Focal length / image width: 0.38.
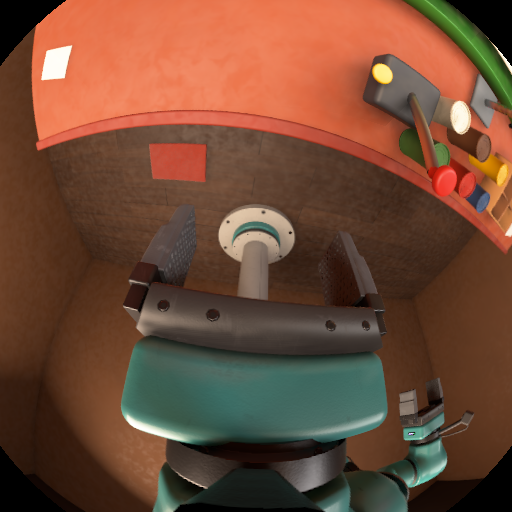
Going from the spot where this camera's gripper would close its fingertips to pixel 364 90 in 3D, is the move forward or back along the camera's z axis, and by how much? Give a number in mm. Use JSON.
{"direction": "forward", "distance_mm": 26}

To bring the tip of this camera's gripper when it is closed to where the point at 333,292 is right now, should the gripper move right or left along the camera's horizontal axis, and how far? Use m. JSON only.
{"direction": "right", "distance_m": 0.044}

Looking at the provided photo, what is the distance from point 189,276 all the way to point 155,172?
1079 millimetres

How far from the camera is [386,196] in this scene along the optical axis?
3.425ft

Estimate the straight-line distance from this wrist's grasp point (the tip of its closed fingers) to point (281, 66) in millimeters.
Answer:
246

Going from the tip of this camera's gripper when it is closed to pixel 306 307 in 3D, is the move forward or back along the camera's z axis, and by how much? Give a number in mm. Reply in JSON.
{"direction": "back", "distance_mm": 61}

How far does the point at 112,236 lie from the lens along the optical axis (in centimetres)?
143.1

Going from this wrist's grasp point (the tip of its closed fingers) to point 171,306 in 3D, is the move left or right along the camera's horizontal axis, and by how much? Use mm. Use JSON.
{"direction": "left", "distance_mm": 35}

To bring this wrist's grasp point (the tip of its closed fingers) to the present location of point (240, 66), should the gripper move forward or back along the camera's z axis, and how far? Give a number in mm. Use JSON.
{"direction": "forward", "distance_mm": 37}

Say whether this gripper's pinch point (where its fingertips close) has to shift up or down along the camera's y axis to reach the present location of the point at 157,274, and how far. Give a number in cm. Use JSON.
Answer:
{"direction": "down", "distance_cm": 2.1}

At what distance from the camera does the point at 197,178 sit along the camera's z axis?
40.87 inches

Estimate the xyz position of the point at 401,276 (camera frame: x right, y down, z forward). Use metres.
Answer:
(1.594, 0.225, 1.676)

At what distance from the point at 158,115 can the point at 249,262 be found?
0.934 metres

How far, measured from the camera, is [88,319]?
1.253m

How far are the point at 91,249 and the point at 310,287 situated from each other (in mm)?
2415

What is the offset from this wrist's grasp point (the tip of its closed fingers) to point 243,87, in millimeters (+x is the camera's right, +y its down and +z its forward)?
(-23, -220, 62)

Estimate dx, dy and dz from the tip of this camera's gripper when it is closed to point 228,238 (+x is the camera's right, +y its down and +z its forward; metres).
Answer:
(-0.201, -0.112, 1.218)

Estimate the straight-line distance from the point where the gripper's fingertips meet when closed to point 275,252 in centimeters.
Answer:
117.3

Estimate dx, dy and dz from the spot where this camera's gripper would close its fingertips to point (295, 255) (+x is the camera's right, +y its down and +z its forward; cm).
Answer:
(31.0, 0.8, 138.3)

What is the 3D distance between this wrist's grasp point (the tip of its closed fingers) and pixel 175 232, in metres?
0.060
